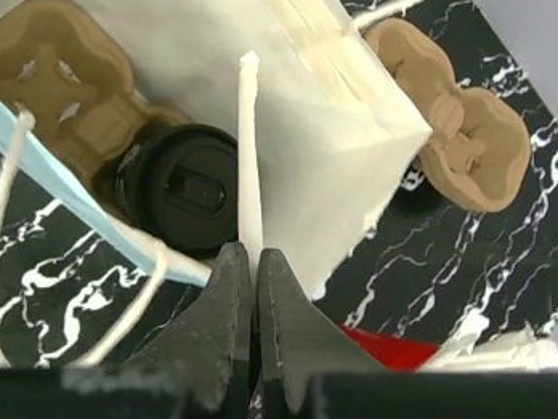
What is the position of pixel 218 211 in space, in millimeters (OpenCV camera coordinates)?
(-39, 1, 408)

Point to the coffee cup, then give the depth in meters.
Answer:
(185, 191), 0.398 meters

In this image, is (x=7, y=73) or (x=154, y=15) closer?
(x=154, y=15)

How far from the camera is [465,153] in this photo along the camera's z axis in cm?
63.6

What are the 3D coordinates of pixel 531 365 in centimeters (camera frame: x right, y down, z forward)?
(16.1, 9.9, 41.1)

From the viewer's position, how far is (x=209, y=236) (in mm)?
407

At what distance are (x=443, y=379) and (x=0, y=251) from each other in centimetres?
48.4

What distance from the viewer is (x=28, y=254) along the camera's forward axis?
1.558 feet

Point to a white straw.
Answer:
[249, 143]

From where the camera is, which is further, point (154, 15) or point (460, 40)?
point (460, 40)

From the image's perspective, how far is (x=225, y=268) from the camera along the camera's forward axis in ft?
0.404

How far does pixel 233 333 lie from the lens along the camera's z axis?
0.303 feet

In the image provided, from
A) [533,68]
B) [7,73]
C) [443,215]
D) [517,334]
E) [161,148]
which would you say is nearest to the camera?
[161,148]

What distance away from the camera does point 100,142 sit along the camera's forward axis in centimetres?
45.6

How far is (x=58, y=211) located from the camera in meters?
0.486

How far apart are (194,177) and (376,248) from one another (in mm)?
269

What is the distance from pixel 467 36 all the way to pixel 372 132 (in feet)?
1.335

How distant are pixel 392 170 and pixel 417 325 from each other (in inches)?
14.22

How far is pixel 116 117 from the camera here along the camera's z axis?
462mm
